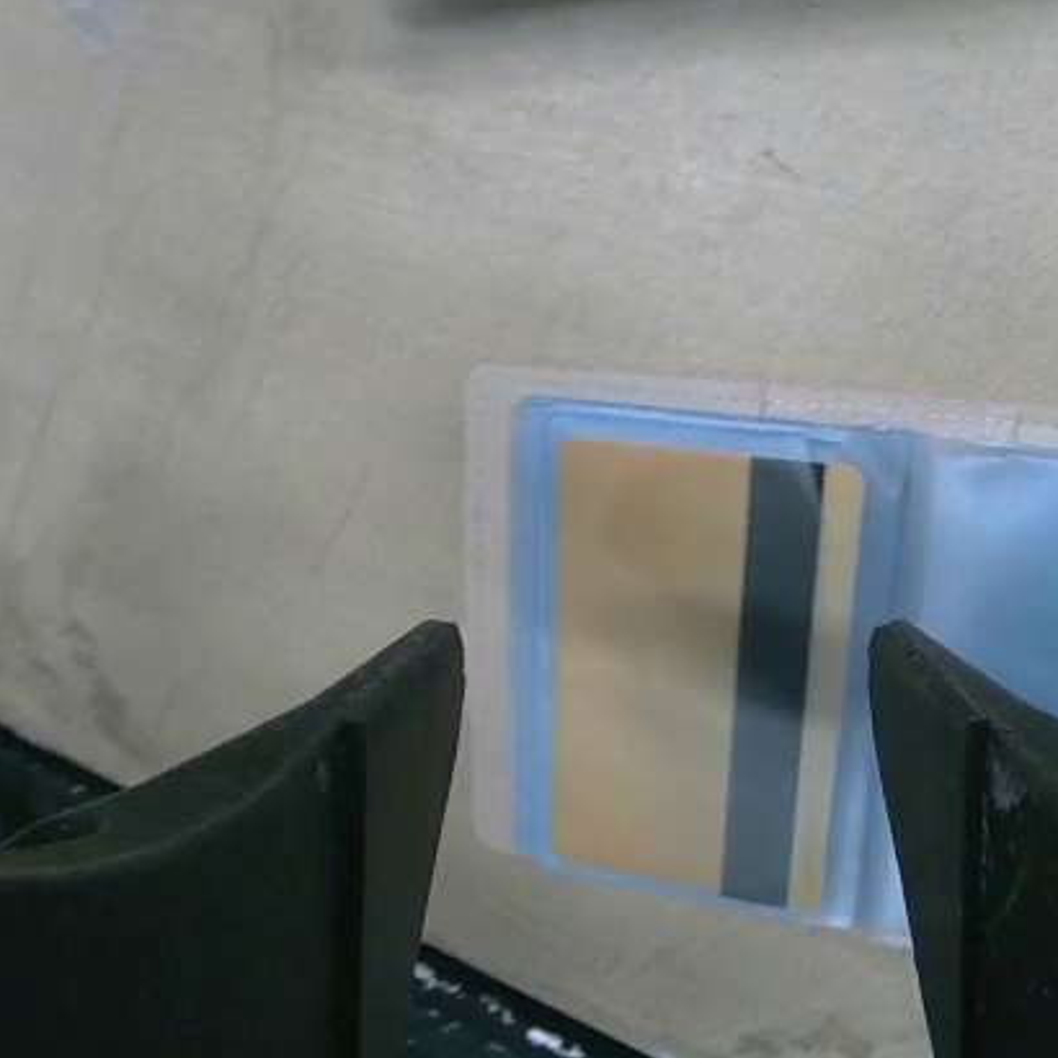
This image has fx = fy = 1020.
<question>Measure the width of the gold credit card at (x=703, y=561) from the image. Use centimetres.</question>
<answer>Just about 5.9 centimetres.</answer>
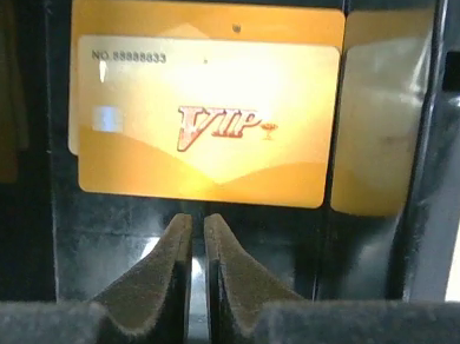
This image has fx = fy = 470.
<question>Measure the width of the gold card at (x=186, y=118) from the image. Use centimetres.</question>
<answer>Just about 5.3 centimetres.</answer>
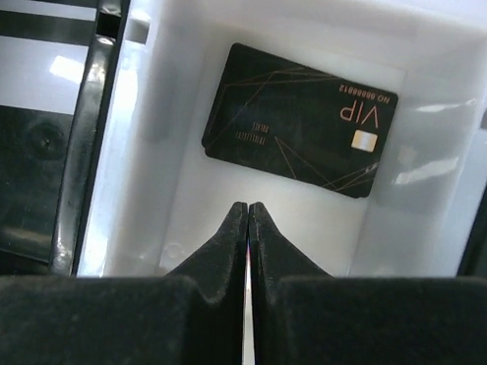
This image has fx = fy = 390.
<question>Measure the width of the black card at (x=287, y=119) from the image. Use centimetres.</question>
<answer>Just about 5.4 centimetres.</answer>
